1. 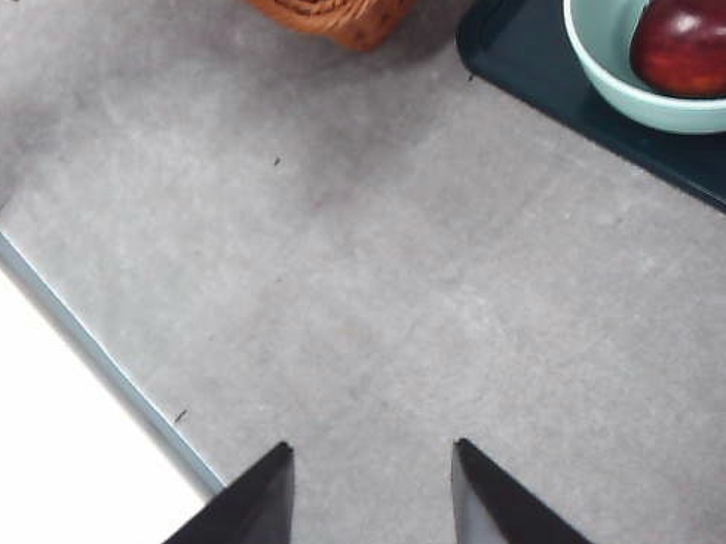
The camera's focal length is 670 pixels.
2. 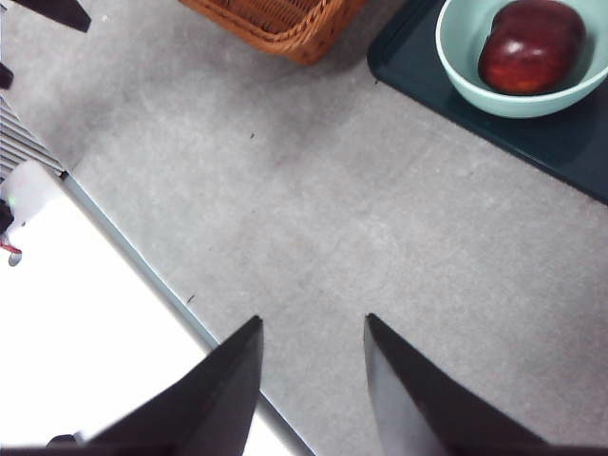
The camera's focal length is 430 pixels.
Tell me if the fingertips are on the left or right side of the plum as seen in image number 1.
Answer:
left
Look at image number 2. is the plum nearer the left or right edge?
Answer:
right
